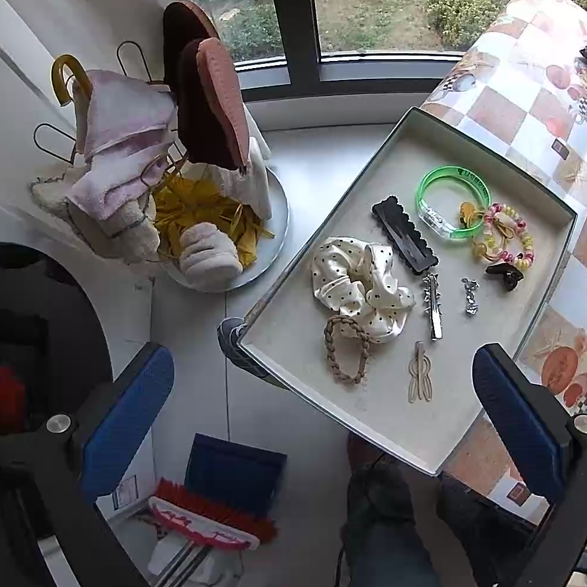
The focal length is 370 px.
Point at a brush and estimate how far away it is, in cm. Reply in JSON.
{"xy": [205, 525], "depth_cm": 58.3}
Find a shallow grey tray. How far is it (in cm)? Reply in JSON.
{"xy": [500, 169], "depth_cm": 34.4}
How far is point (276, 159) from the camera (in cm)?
103.7
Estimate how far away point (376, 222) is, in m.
0.35
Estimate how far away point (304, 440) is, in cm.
78.3
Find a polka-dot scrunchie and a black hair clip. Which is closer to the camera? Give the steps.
Polka-dot scrunchie: at (359, 288), depth ~ 31.2 cm
Black hair clip: at (404, 234), depth ~ 34.3 cm
Depths: 31.2 < 34.3
Closer: polka-dot scrunchie
